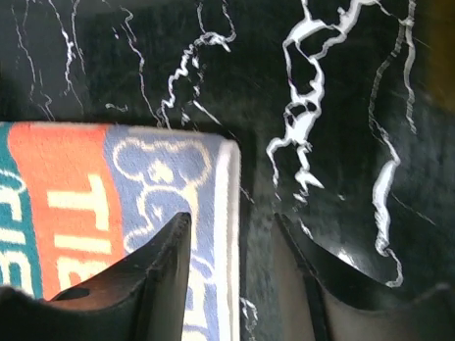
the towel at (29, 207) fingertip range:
6 inches
